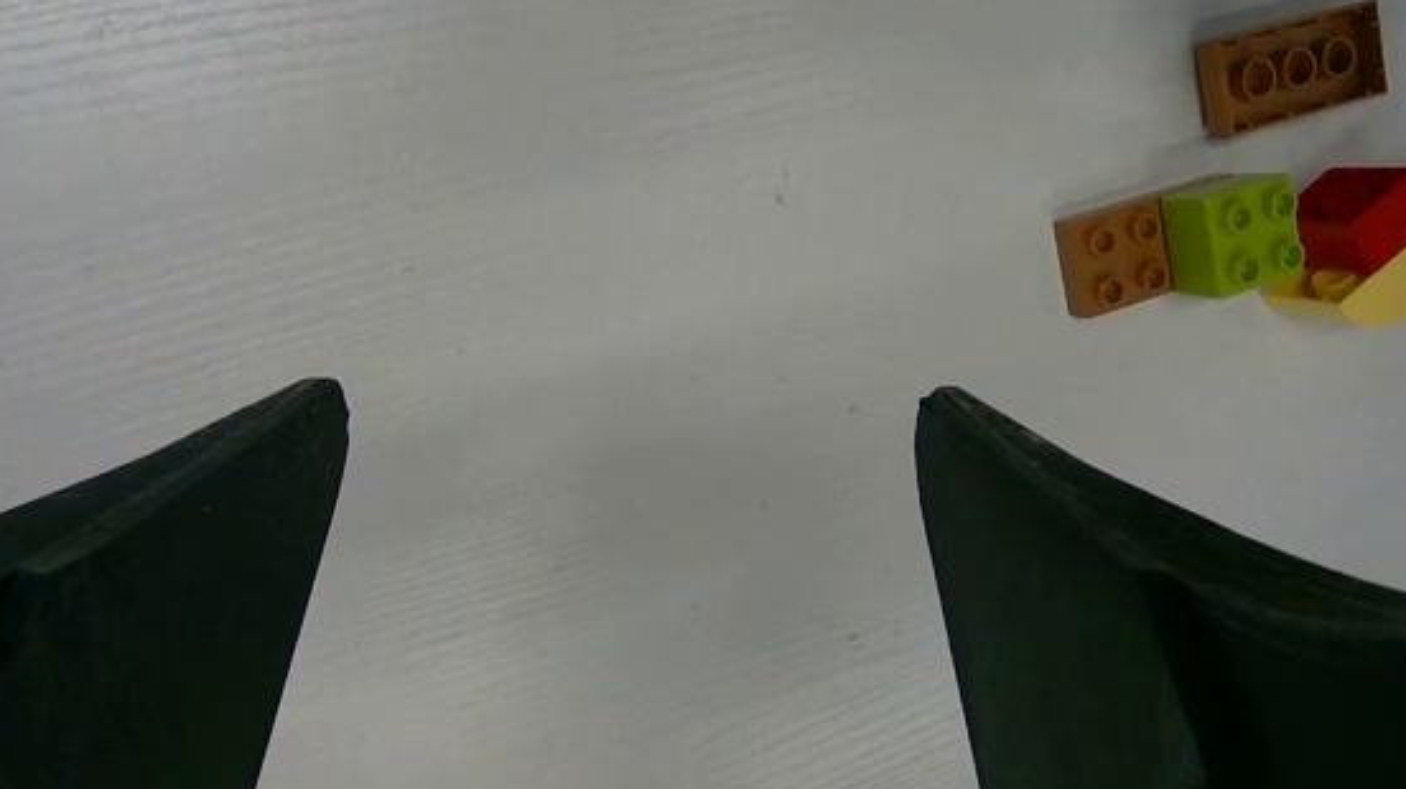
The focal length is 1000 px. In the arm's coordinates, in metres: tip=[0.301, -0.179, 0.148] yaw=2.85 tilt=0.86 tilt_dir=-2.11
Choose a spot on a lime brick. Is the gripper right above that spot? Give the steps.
Lime brick: at (1234, 225)
Where the gripper would land: (512, 322)
Gap right in the image ~ 0.209 m
Gap up in the image ~ 0.029 m
Image right, in the arm's axes = (cos(yaw), sin(yaw)) = (cos(2.85), sin(2.85)) = (-0.958, 0.287)
Image up, in the arm's axes = (-sin(yaw), cos(yaw)) = (-0.287, -0.958)
Move = gap right * image right + gap up * image up = 0.209 * (-0.958, 0.287) + 0.029 * (-0.287, -0.958) = (-0.209, 0.032) m
Goal = tip + move = (0.301, -0.179) + (-0.209, 0.032) = (0.092, -0.147) m
Length of the move = sqrt((-0.209)**2 + 0.032**2) = 0.211 m
Lined up (within 0.02 m)? 0.211 >= 0.02, so no
